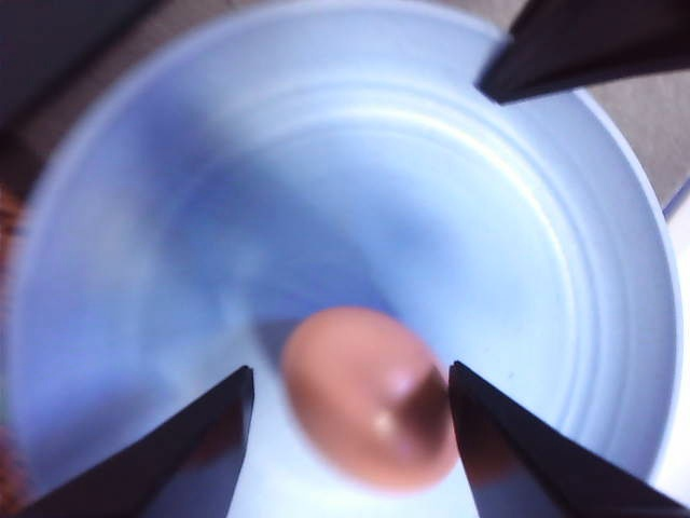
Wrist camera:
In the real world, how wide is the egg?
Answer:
3.9 cm.
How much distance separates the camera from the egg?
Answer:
12.0 cm.
